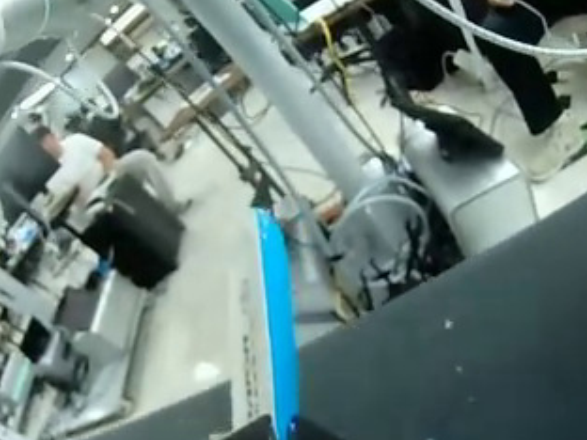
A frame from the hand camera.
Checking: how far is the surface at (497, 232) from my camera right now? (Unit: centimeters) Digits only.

90.1

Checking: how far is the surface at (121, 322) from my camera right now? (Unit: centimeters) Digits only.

179.9

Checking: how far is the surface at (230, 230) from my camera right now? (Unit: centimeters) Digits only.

207.1

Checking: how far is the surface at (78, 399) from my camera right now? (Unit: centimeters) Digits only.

172.4

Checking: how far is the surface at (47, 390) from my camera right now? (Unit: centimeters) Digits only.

212.0

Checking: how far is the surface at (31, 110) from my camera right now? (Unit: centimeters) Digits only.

363.8

